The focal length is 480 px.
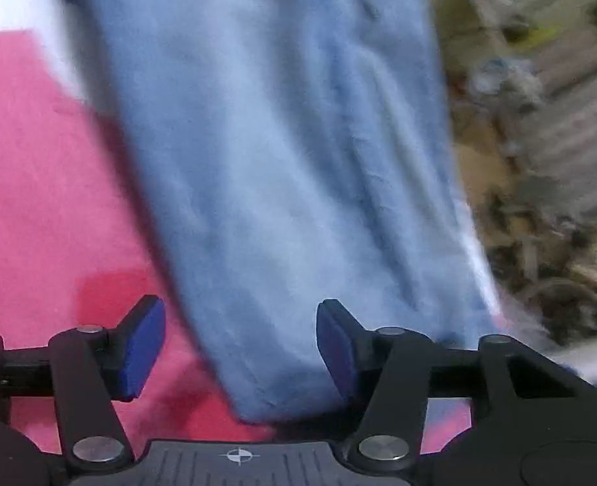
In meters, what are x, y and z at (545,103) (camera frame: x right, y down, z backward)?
(1.565, -0.820, -2.647)

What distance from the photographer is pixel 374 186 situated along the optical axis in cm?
30.7

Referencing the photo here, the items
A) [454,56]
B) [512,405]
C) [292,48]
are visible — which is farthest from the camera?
[454,56]

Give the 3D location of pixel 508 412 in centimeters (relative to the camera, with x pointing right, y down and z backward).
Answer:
(3.5, 2.8, -7.2)

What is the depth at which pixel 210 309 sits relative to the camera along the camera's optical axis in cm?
20.5

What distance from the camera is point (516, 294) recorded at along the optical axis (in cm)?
171.4

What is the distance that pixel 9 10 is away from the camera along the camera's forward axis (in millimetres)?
173

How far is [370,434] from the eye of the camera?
0.226ft

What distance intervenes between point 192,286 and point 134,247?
0.096 ft

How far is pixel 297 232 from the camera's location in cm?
26.0

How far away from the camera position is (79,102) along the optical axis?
7.57 inches

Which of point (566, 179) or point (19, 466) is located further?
point (566, 179)

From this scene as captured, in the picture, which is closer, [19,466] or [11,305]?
[19,466]

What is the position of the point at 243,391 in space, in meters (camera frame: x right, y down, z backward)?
(-0.022, 0.064, -0.200)

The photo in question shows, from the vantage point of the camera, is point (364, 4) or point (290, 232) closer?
point (290, 232)

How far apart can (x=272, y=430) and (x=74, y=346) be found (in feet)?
0.458

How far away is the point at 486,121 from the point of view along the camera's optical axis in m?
2.723

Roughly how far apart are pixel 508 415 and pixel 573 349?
1535mm

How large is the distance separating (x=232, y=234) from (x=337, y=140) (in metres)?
0.110

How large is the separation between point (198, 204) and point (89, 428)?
14.7cm

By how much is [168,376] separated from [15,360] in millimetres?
109

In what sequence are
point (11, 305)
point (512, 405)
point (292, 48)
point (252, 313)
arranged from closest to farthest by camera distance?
point (512, 405)
point (11, 305)
point (252, 313)
point (292, 48)

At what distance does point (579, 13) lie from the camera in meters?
2.106
